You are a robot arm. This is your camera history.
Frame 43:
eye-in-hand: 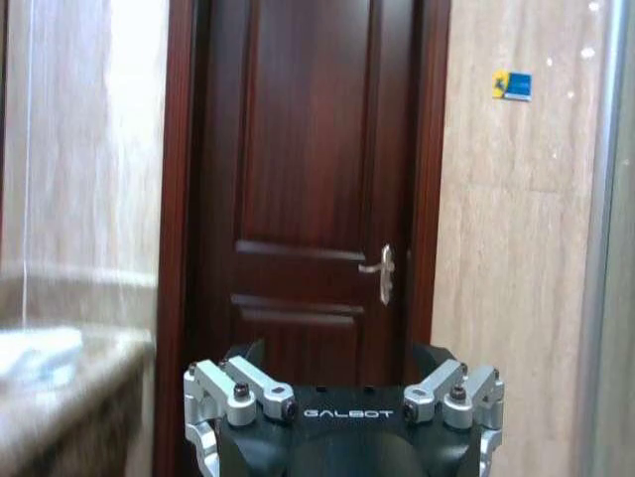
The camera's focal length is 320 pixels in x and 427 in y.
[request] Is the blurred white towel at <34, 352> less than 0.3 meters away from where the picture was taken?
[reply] No
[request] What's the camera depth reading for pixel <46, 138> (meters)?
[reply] About 0.93 meters
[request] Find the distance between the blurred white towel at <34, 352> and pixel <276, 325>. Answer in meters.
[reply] About 0.60 meters
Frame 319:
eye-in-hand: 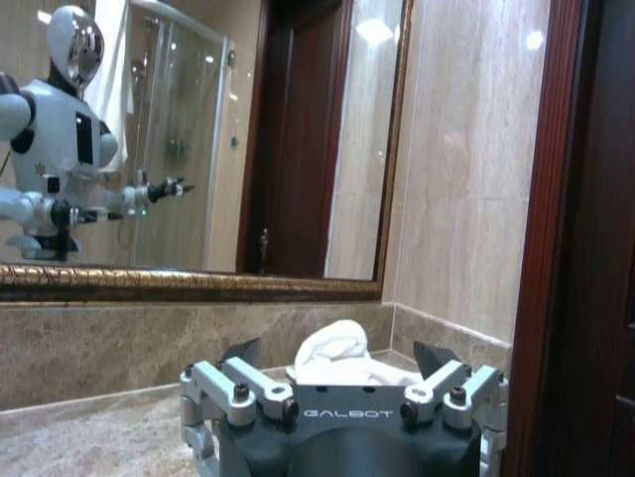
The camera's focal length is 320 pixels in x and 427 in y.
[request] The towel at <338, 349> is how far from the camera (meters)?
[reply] About 0.75 meters
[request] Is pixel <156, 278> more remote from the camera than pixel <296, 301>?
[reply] No
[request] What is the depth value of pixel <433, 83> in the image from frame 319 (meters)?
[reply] About 1.07 meters
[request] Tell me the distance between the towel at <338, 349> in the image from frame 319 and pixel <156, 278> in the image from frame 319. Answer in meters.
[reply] About 0.40 meters
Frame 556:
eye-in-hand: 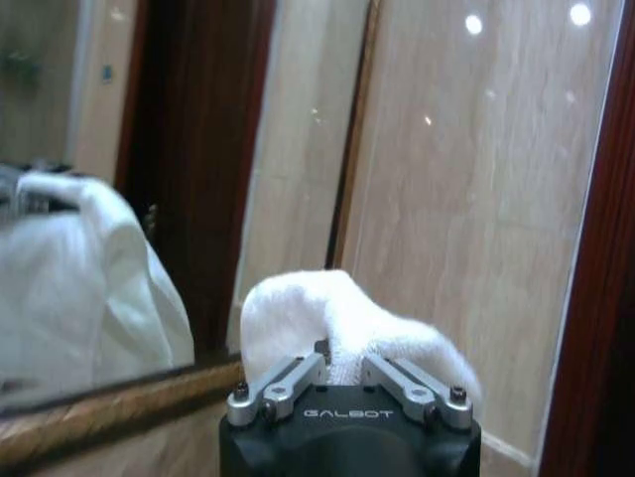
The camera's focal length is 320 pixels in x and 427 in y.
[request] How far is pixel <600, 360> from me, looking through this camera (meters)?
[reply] About 0.47 meters
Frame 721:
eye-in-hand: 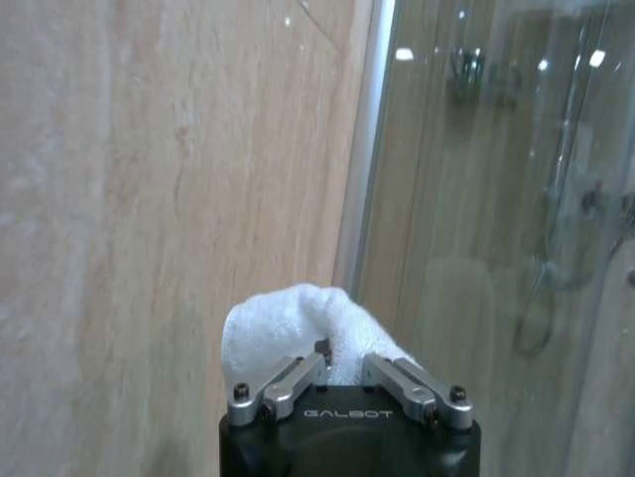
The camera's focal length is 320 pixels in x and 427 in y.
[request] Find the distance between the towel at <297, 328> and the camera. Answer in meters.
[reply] About 0.19 meters
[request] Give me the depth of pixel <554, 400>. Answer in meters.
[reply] About 0.48 meters
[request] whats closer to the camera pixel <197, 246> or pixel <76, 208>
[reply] Pixel <76, 208>
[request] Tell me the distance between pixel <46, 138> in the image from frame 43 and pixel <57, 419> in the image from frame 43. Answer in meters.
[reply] About 0.67 meters
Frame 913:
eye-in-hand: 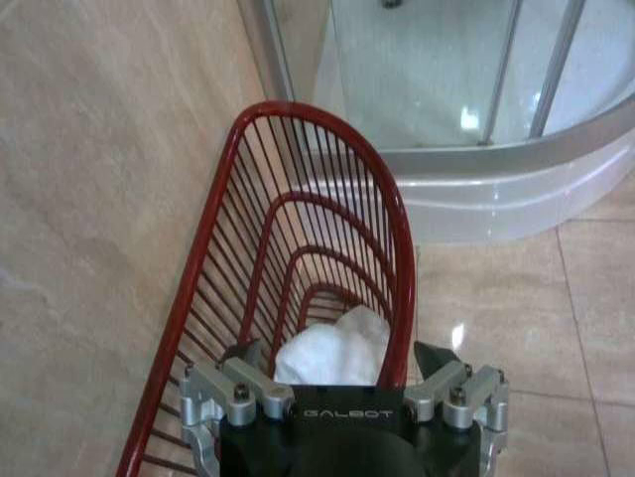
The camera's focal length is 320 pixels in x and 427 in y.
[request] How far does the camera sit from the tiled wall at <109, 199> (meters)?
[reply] About 0.28 meters
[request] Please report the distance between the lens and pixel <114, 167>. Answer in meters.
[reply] About 0.29 meters
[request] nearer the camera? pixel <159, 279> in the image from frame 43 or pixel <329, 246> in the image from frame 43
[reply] Pixel <159, 279> in the image from frame 43
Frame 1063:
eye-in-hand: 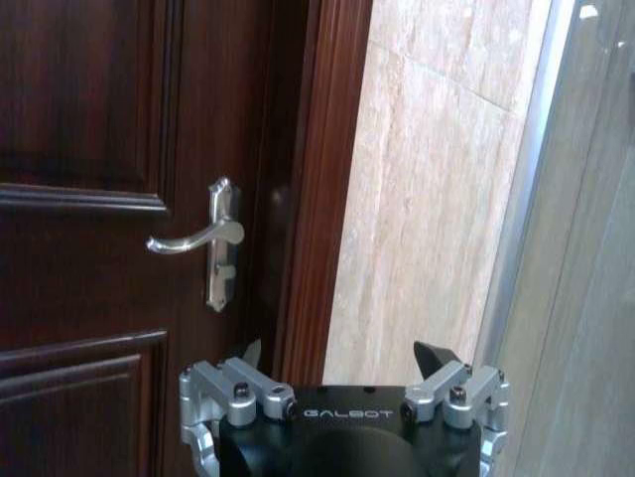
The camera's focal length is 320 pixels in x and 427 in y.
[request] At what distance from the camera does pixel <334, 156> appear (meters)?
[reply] About 0.41 meters
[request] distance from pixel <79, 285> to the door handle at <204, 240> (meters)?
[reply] About 0.15 meters
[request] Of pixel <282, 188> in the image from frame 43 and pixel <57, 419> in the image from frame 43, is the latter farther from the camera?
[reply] No
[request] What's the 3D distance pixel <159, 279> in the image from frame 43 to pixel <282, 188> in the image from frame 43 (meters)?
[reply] About 0.42 meters
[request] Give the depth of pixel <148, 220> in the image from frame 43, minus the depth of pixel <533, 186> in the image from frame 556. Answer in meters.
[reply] 0.39 meters
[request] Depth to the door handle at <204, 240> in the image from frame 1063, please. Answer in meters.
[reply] About 0.41 meters
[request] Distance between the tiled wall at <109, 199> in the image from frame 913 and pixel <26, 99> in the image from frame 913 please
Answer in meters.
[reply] About 0.08 meters
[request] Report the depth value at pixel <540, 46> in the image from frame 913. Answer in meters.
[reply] About 0.50 meters
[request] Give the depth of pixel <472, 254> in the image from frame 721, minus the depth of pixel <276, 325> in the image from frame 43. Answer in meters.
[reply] -0.52 meters
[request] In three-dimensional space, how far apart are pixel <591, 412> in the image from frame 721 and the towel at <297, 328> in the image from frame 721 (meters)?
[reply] About 0.50 meters
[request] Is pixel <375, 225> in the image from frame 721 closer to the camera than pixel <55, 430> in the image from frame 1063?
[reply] No
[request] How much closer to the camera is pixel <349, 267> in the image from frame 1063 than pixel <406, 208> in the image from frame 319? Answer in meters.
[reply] 0.60 meters
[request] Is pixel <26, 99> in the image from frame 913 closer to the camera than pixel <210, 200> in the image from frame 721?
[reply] Yes
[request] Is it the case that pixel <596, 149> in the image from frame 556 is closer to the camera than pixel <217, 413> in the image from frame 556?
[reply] No
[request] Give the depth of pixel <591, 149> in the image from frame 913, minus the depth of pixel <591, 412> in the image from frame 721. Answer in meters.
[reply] 0.19 meters
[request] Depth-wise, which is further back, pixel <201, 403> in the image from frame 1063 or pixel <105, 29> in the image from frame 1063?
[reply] Pixel <105, 29> in the image from frame 1063
